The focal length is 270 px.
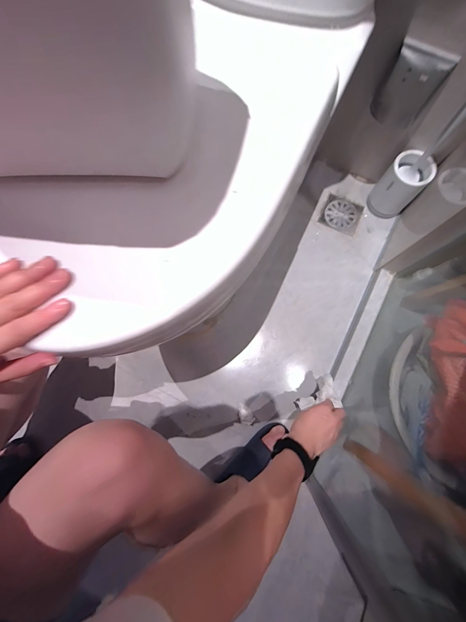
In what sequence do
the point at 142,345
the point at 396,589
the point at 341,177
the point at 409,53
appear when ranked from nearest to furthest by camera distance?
the point at 142,345
the point at 409,53
the point at 396,589
the point at 341,177

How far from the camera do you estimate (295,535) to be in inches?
22.70

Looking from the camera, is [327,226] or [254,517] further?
[327,226]

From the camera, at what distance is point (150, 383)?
2.170 ft

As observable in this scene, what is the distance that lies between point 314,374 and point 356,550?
15.04 inches

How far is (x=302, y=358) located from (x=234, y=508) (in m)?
0.406

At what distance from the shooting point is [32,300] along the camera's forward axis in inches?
8.95

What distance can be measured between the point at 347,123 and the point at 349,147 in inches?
2.48

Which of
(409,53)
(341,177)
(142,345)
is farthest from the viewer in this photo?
(341,177)

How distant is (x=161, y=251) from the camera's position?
0.792 feet

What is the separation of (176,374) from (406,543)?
0.626 meters

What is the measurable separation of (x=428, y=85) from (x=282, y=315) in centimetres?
51.7

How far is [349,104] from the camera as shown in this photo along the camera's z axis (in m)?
0.608

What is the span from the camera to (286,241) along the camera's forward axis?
718mm

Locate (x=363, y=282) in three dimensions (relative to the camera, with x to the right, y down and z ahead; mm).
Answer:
(331, -73, 689)

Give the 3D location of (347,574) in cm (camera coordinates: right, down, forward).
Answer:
(24.9, 57.1, 58.8)

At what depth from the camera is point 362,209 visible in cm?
75.1

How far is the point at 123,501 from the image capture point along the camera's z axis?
0.244 meters

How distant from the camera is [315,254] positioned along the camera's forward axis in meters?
0.725

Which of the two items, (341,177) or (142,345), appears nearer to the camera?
(142,345)

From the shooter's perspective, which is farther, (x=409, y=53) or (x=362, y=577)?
(x=362, y=577)

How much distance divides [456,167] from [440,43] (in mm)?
241

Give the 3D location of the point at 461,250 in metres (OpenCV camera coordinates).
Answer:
(0.420, -0.112, 0.498)
